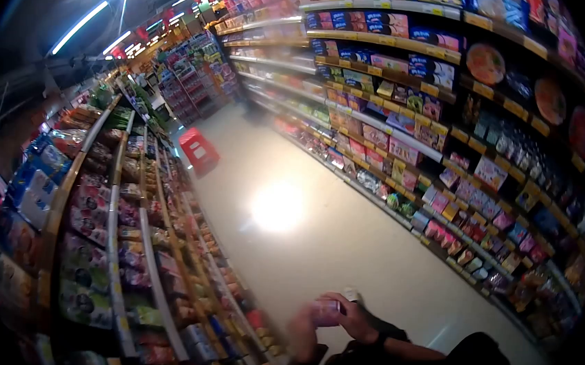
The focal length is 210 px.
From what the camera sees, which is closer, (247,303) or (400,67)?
(400,67)

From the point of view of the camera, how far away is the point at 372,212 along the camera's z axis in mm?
1715

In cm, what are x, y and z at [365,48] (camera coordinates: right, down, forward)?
(37.3, -67.4, 86.6)

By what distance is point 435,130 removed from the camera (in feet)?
2.590

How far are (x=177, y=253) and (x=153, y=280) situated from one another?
394mm

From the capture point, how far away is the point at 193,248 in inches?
51.96

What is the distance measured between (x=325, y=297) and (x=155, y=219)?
1.124 m

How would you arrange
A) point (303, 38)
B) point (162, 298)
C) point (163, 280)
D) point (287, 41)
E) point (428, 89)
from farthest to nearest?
point (287, 41) → point (303, 38) → point (163, 280) → point (428, 89) → point (162, 298)

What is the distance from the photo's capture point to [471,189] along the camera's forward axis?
2.513 feet

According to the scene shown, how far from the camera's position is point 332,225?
2.103m

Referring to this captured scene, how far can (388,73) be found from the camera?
80.8 centimetres

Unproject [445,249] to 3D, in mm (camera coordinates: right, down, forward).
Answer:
(1046, 469, 1123)

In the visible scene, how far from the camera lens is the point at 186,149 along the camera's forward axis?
7.776 feet

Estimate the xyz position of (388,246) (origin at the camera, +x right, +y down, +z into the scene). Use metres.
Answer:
(0.812, 0.540, 1.605)

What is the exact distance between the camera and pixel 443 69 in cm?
57.1

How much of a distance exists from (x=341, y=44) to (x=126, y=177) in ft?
4.818

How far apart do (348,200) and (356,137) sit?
2.248 feet

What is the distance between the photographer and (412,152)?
3.369ft

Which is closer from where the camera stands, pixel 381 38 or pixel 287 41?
pixel 381 38

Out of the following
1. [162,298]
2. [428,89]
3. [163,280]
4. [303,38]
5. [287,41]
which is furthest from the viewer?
[287,41]

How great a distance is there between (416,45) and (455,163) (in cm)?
57.5

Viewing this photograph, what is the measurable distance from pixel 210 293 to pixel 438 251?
150.8cm

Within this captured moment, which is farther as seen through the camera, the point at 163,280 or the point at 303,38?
the point at 303,38
